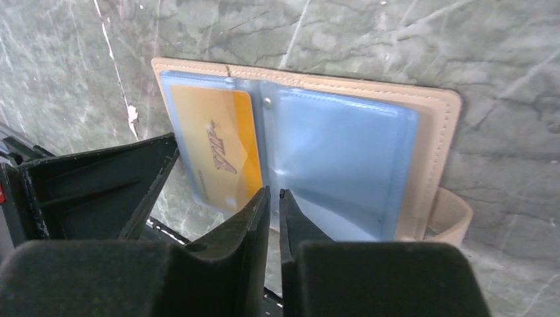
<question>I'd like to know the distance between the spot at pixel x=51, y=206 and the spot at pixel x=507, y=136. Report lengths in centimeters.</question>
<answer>Roughly 20.2 cm.</answer>
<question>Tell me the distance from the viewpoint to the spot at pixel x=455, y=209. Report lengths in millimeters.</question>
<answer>Roughly 115 mm.</answer>
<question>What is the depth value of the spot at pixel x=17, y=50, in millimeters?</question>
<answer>Roughly 269 mm.</answer>
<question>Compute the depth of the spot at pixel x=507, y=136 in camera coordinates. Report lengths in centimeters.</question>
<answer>Roughly 9.6 cm.</answer>
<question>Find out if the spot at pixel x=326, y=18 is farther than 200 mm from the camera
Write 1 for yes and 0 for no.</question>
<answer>0</answer>
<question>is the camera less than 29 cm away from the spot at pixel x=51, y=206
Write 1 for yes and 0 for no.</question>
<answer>1</answer>
